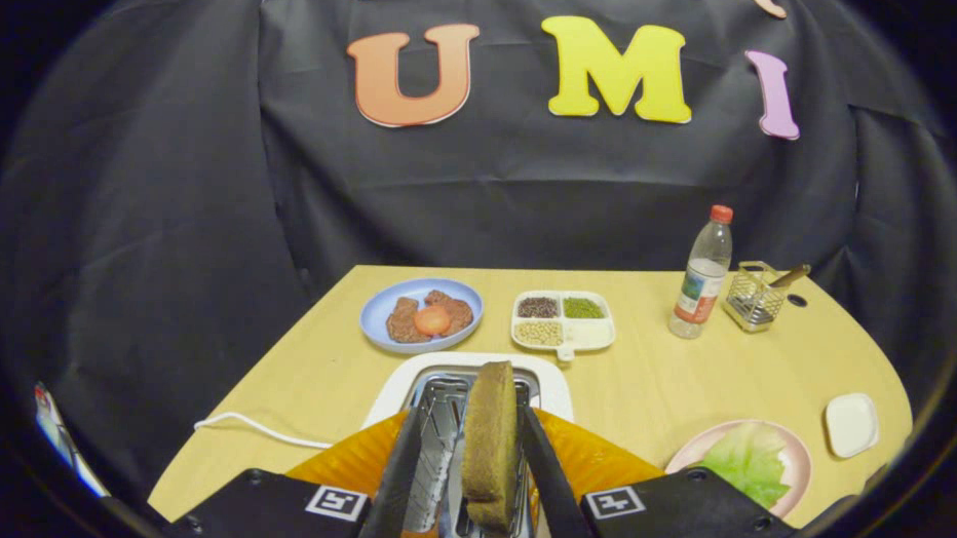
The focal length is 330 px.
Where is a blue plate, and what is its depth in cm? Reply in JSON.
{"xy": [413, 289], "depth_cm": 58.1}
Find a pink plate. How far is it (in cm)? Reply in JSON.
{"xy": [691, 458], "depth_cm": 22.6}
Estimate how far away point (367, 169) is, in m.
0.702
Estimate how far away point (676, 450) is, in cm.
24.9
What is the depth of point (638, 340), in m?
0.456
